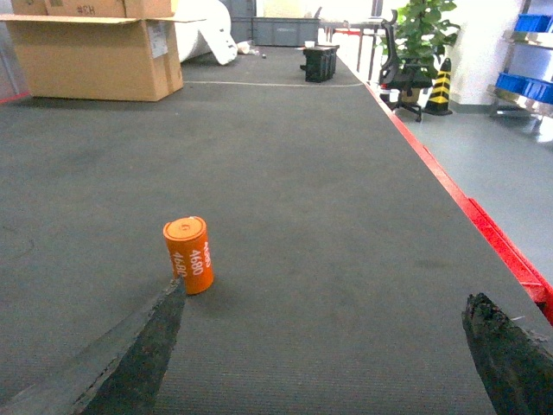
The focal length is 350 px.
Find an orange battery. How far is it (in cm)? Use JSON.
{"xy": [185, 233], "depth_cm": 36.4}
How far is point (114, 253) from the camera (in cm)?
45.9
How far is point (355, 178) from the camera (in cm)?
68.4
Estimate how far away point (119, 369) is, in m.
0.069
